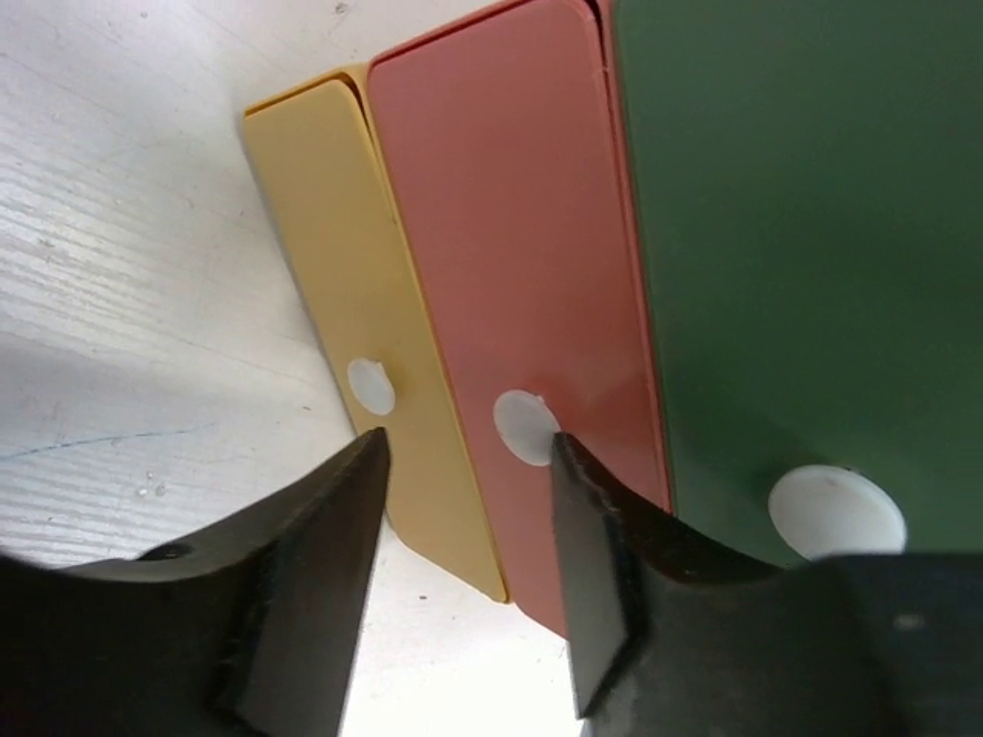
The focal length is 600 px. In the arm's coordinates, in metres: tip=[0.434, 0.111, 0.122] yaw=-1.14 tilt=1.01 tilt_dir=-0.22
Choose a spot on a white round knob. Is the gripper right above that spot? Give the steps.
White round knob: at (827, 510)
Going straight down, the gripper lands at: (277, 390)
Offset right in the picture ≈ 0.013 m
Offset up in the picture ≈ 0.000 m
Picture right, in the arm's axes = (cos(yaw), sin(yaw)) = (cos(-1.14), sin(-1.14)) = (0.418, -0.909)
Picture up, in the arm's axes = (-sin(yaw), cos(yaw)) = (0.909, 0.418)
Move = offset right × picture right + offset up × picture up = 0.013 × (0.418, -0.909) + 0.000 × (0.909, 0.418) = (0.005, -0.012) m
New position = tip + move = (0.434, 0.111) + (0.005, -0.012) = (0.439, 0.099) m
Length of the move = √(0.005² + (-0.012)²) = 0.013 m
Lined up (within 0.02 m)? 0.013 < 0.02, so yes
